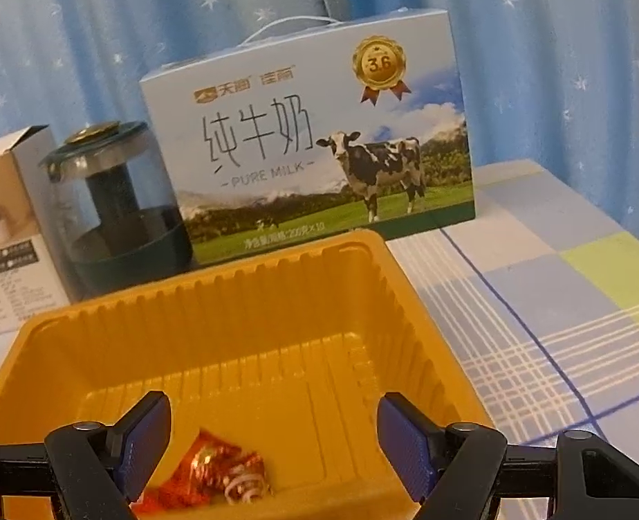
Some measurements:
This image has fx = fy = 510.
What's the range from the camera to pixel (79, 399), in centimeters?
approximately 35.1 centimeters

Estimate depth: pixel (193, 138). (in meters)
approximately 0.428 meters

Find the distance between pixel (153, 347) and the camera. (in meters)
approximately 0.356 meters

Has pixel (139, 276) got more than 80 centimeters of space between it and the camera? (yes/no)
no

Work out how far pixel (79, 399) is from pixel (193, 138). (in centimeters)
approximately 23.6 centimeters

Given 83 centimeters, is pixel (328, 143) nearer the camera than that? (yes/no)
yes

